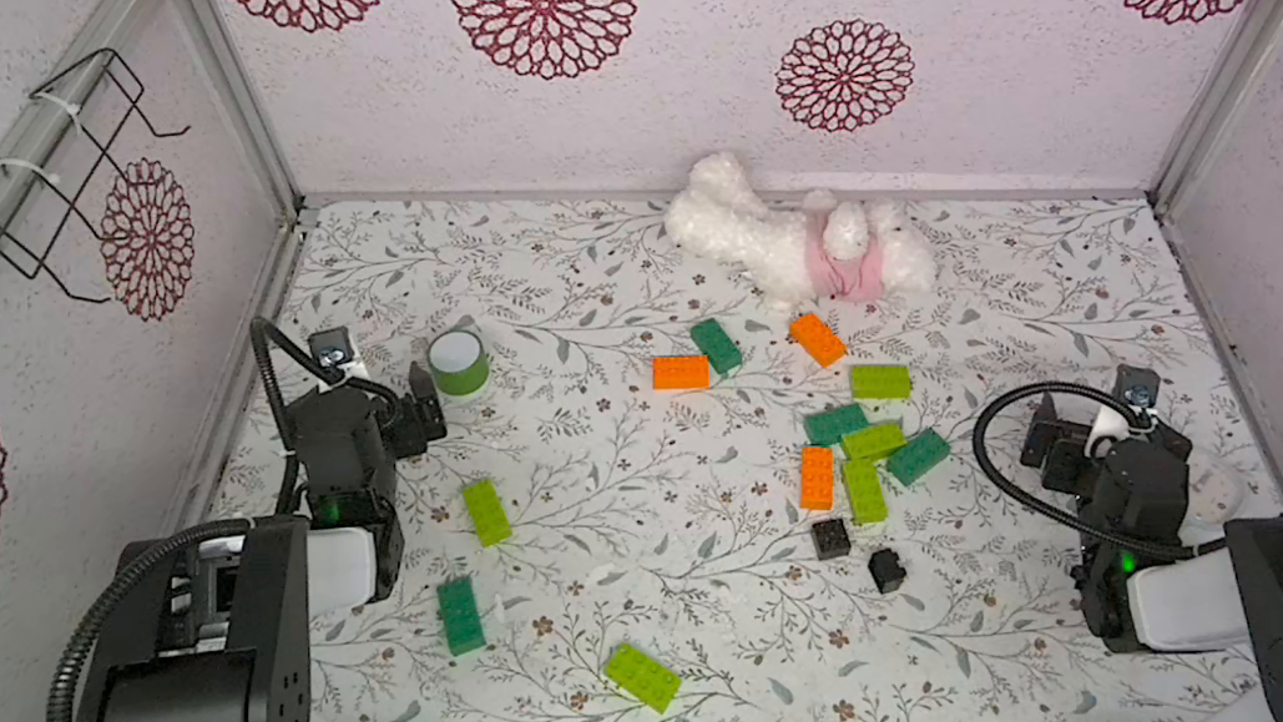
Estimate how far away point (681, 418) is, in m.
1.02
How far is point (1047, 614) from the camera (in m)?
0.89
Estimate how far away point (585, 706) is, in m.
0.84
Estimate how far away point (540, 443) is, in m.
1.00
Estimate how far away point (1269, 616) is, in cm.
50.5
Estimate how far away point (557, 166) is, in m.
1.25
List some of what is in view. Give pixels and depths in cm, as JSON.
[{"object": "white pink plush toy", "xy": [817, 248], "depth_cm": 104.7}]
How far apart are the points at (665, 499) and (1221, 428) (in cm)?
61.4
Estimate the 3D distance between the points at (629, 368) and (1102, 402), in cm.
50.4
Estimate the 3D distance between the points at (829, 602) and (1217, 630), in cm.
37.1
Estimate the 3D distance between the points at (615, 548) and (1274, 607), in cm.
58.9
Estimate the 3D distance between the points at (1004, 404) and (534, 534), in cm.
47.3
